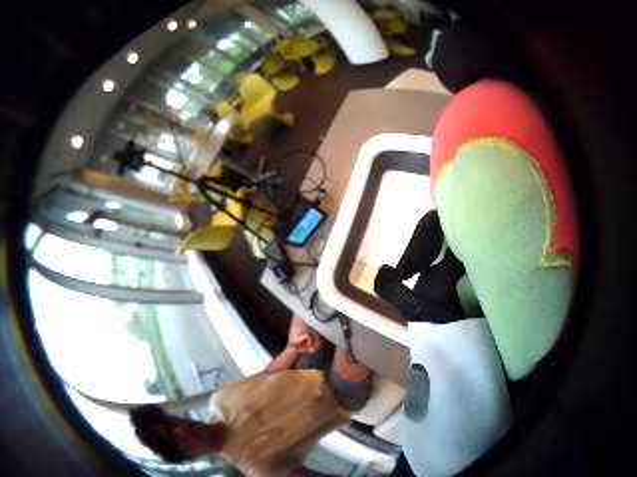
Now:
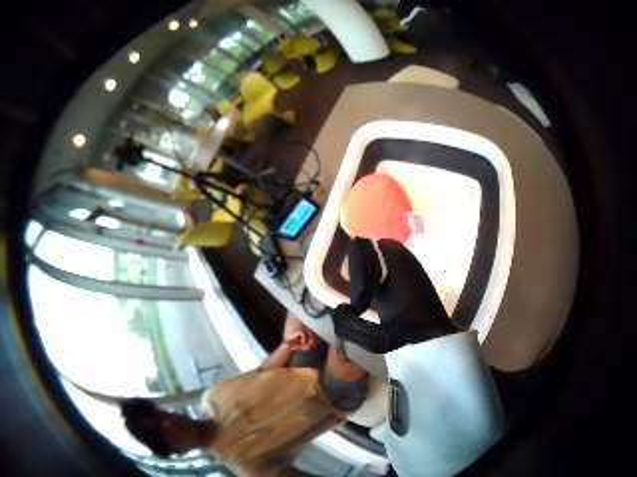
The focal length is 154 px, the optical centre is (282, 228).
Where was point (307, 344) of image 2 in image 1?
[313, 347]
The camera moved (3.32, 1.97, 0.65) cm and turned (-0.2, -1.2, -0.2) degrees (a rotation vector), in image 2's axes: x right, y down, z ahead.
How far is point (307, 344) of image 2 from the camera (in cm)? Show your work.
Same point in image 1: (313, 347)
Lens distortion: too large to triangulate
Depth: about 48.9 cm
